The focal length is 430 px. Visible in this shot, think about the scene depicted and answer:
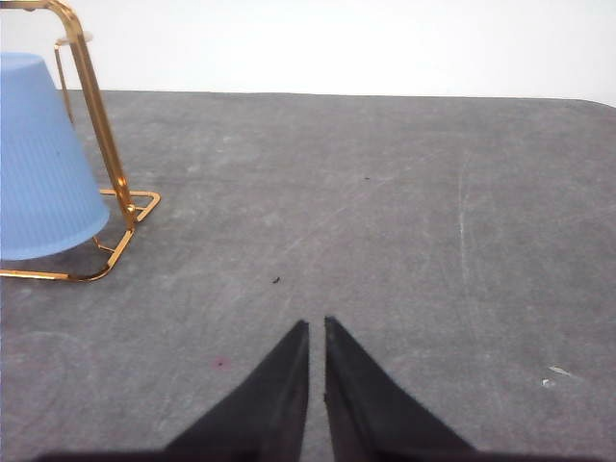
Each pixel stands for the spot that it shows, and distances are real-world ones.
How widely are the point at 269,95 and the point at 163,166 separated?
271 mm

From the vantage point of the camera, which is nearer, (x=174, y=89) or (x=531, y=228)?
(x=531, y=228)

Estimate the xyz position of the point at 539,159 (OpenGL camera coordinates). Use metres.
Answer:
(0.248, 0.079, -0.487)

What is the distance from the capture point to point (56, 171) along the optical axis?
0.863 feet

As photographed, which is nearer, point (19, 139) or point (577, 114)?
point (19, 139)

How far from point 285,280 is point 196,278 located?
0.064 m

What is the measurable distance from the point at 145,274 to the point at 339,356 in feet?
0.830

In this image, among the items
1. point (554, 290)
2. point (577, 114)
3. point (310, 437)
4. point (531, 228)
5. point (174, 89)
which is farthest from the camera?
point (174, 89)

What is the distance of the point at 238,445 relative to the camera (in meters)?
0.068

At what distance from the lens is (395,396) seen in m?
0.083

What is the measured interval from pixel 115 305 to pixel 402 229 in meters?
0.226

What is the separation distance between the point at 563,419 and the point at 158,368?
0.219 metres

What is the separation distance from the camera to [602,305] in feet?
0.963

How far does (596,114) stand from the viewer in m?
0.616

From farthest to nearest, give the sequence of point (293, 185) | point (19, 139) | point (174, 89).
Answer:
point (174, 89) → point (293, 185) → point (19, 139)

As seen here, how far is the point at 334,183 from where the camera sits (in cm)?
43.7

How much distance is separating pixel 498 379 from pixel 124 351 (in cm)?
21.6

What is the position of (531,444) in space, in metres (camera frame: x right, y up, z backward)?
(0.105, -0.105, -0.213)

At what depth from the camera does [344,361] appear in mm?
98

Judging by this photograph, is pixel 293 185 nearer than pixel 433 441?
No

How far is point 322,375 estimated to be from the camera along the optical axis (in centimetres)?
24.5

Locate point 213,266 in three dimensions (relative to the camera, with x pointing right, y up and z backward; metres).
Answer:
(-0.077, -0.027, -0.326)

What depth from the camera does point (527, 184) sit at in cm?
43.8
